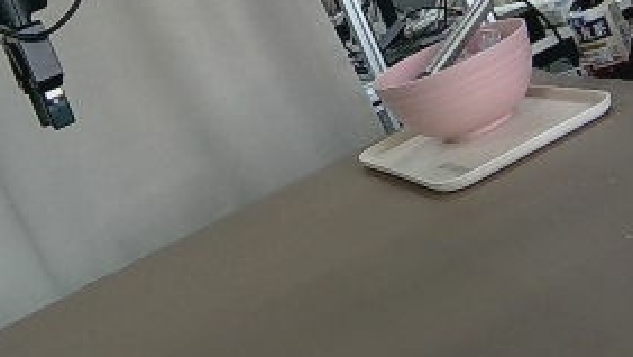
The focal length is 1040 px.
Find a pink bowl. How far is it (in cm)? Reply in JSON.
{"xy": [468, 99], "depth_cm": 117.2}
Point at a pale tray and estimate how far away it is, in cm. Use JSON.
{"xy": [553, 111], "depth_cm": 116.8}
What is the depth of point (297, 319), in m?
0.898
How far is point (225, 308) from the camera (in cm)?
100.9
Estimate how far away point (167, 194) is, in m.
1.957
